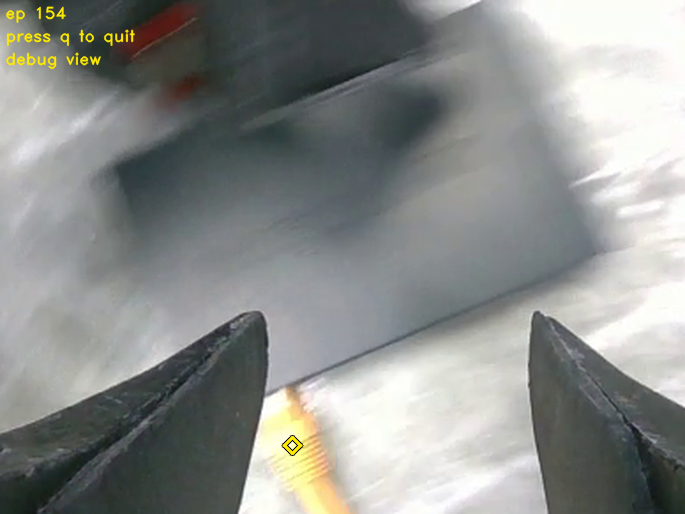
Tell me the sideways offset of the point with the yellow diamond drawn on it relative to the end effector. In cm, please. Left 4 centimetres
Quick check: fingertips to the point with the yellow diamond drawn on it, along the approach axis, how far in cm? Roughly 3 centimetres
